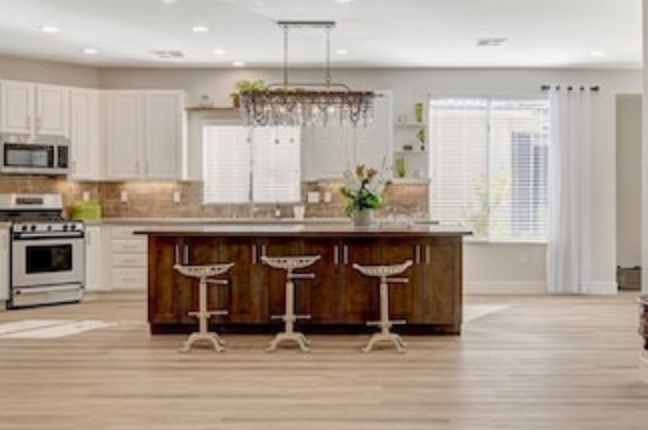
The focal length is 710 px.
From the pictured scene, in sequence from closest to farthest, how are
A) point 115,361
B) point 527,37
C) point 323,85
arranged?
1. point 115,361
2. point 527,37
3. point 323,85

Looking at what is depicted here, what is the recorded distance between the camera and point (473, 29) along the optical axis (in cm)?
680

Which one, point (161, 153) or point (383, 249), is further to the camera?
point (161, 153)

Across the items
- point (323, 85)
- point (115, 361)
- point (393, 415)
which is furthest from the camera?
point (323, 85)

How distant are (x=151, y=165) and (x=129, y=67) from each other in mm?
1311

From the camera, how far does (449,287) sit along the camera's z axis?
6361mm

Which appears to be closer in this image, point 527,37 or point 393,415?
point 393,415

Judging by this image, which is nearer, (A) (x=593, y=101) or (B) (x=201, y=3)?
(B) (x=201, y=3)

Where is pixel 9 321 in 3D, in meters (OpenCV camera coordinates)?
(-3.16, 1.06, 7.26)

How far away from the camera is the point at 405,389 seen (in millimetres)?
4636

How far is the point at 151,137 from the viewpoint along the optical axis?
8868 mm

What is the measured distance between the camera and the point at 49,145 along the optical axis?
8354 millimetres

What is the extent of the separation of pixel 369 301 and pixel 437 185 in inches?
123

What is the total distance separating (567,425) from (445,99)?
19.1ft

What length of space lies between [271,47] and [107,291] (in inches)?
140

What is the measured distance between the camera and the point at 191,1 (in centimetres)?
582

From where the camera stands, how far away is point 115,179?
8938 millimetres

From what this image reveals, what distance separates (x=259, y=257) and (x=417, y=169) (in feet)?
10.8

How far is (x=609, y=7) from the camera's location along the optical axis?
5.89 metres

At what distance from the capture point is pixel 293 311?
20.5 ft

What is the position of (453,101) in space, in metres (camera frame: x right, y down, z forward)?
(1.68, -1.48, 9.09)

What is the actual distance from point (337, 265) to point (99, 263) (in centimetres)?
350

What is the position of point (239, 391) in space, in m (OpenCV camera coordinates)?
(-0.55, 1.14, 4.63)
